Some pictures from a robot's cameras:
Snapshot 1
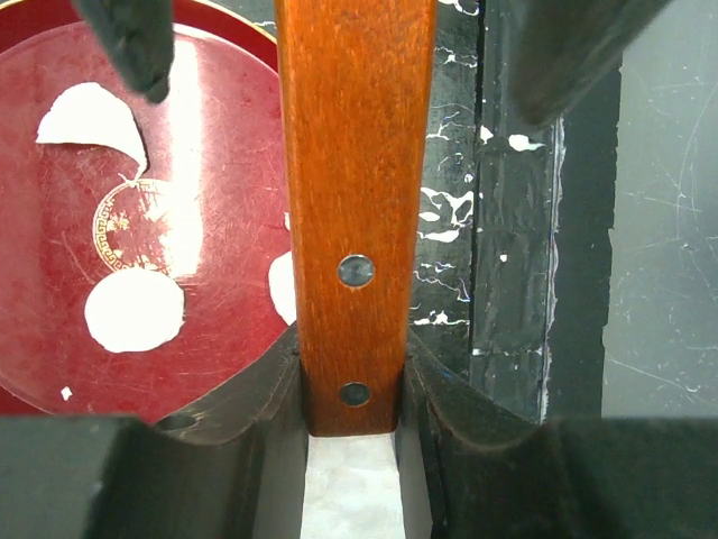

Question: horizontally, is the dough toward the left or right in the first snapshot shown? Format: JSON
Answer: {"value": "left"}

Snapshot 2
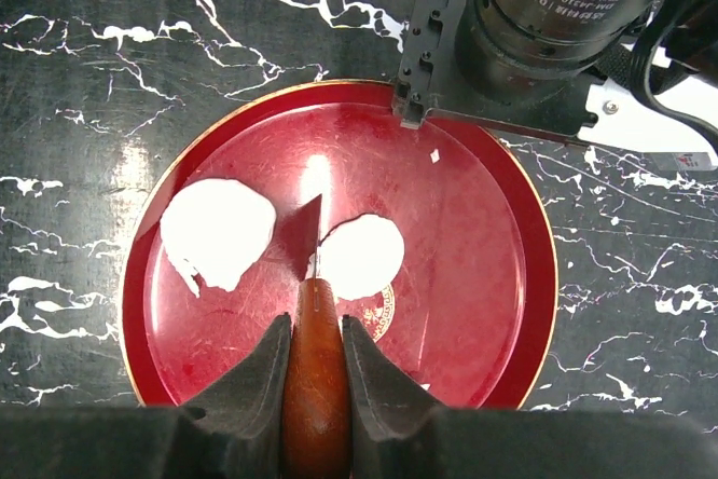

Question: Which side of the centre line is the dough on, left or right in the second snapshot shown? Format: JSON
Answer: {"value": "left"}

